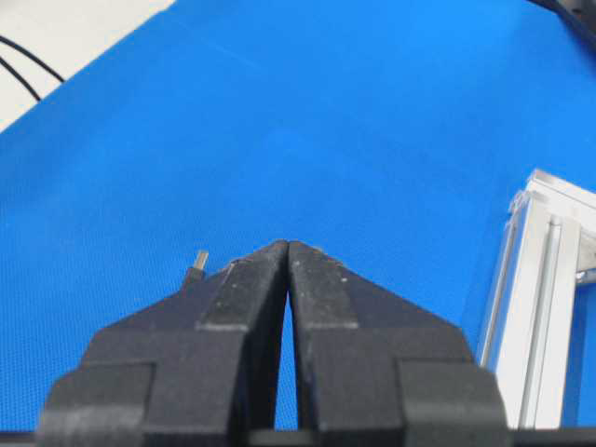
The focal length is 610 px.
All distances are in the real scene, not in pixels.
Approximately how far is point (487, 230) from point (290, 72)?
0.524ft

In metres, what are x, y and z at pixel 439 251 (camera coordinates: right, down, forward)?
(0.076, 0.010, 0.319)

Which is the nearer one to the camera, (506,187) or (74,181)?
(74,181)

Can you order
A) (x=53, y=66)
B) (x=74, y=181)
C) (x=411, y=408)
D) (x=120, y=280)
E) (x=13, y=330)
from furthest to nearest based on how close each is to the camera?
(x=53, y=66) → (x=74, y=181) → (x=120, y=280) → (x=13, y=330) → (x=411, y=408)

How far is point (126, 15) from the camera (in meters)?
0.41

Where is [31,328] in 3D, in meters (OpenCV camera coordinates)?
(-0.106, 0.039, 0.243)

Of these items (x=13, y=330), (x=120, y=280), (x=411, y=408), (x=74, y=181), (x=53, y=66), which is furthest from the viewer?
(x=53, y=66)

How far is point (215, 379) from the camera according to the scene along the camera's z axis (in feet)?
0.23

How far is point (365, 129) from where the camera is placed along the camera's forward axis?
37.0 cm

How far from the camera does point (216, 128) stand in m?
0.34

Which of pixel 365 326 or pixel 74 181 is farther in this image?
pixel 74 181

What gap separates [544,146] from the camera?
1.308 ft

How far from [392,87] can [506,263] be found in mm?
157

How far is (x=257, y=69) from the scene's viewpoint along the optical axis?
38.5 centimetres

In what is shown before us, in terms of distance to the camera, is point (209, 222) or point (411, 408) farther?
point (209, 222)

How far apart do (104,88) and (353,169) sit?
0.486ft

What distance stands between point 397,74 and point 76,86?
0.685 ft

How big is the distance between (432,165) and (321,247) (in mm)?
103

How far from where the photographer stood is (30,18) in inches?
15.01

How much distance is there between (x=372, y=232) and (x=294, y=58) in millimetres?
149

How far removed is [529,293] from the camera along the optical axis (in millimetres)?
276

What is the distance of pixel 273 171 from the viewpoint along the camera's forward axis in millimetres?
330

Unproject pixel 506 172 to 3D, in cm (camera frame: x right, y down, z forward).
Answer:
(13.1, -3.7, 37.4)
